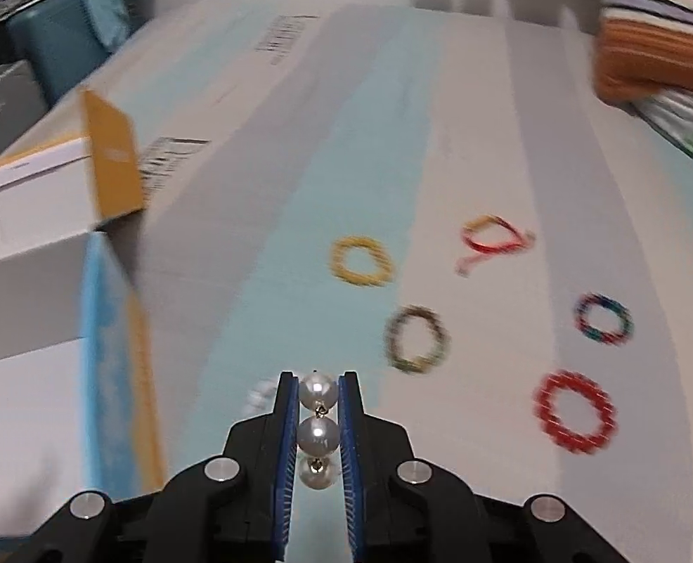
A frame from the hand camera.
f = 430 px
<question>Let me know the depth of pixel (92, 150). Report lengths in millimeters. Use a full sentence.</question>
<answer>Pixel (92, 150) sits 300 millimetres from the camera.</answer>
<question>Tell me the distance between pixel (270, 251) and pixel (240, 534). Report lengths in millimeters. Use a full sentence.</question>
<answer>From pixel (270, 251) to pixel (240, 534) it is 397 millimetres.</answer>
<question>ok so pixel (267, 541) and pixel (186, 156), which one is further away from the camera in this shot
Use a full sentence.</question>
<answer>Between pixel (267, 541) and pixel (186, 156), the greater distance from the camera belongs to pixel (186, 156).</answer>
<question>Pixel (388, 186): less than 320 millimetres from camera?</question>
<answer>No.</answer>
<question>Estimate how far pixel (536, 505) lies from pixel (267, 541) in the physical scene. Report lengths in millimeters. Use a full sentence.</question>
<answer>As the crow flies, pixel (267, 541) to pixel (536, 505) is 47 millimetres.</answer>
<question>Guess how far pixel (270, 251) is from the lens. Report lengths in millimeters. Use a full sentence.</question>
<answer>The range from the camera to pixel (270, 251) is 447 millimetres.</answer>
<question>Tell me how far into the scene pixel (240, 534) sits, measured from the camera. Report lengths in millimeters. Use a full sentence.</question>
<answer>Measured from the camera, pixel (240, 534) is 62 millimetres away.</answer>
